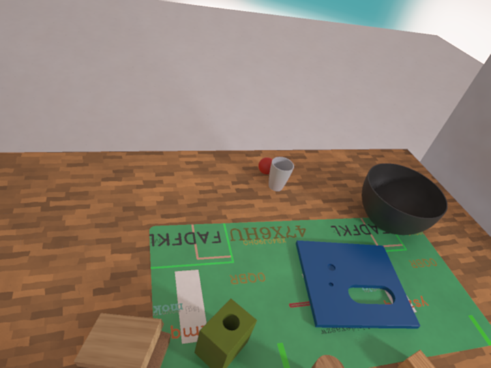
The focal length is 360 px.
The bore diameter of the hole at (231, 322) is 1 in.
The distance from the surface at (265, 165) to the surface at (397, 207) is 13 in.
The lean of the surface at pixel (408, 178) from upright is 6 deg.
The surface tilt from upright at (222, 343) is 90 deg.
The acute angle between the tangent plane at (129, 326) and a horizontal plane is 21 deg.
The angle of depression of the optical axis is 40 deg.
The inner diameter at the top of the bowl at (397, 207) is 7 in.
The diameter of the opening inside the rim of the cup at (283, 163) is 2 in.
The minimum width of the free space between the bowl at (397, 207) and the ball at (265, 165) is 8 in.
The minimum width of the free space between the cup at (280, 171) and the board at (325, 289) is 6 in.
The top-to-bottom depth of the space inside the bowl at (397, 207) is 3 in.
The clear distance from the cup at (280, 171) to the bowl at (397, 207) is 6 in.
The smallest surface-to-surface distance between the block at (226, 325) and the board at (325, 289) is 5 in.
